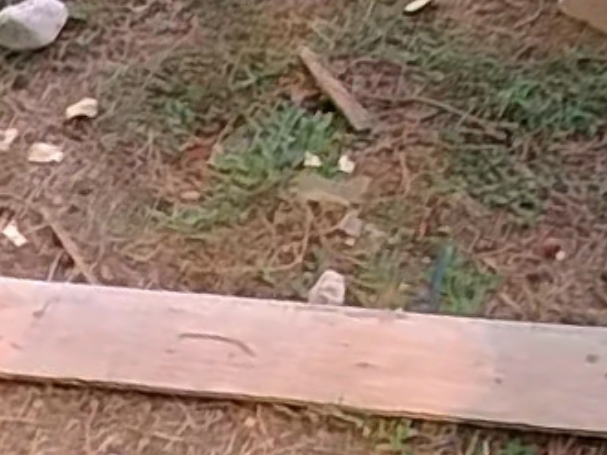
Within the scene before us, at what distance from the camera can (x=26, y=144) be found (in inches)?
41.03

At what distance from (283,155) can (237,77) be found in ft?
0.424

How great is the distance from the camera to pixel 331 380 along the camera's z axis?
794mm

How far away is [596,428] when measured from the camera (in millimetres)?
755

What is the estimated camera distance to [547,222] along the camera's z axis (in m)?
0.899

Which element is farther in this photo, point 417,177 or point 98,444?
point 417,177

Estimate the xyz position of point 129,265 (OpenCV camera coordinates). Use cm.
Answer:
(-15.5, 3.3, 92.2)

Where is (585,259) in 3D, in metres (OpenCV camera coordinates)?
(0.240, 0.027, 0.876)

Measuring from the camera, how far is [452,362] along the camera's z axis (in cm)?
79.7

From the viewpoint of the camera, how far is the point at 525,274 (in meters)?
0.868

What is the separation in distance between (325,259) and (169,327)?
0.479ft

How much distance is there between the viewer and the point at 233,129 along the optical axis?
102.9cm

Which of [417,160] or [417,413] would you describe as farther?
[417,160]

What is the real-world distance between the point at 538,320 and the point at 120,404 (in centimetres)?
33.9

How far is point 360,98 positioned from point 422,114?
7.2 cm

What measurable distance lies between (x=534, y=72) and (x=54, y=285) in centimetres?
51.0

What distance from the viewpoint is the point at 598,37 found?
1.060 metres

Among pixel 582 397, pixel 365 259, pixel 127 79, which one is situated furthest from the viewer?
pixel 127 79

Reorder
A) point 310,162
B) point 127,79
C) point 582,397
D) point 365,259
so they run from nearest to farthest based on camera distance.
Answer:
1. point 582,397
2. point 365,259
3. point 310,162
4. point 127,79

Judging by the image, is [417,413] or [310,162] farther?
[310,162]

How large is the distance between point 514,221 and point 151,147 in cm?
36.8

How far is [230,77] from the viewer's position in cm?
107.8

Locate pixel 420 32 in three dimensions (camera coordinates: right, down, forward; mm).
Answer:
(127, -211, 1108)
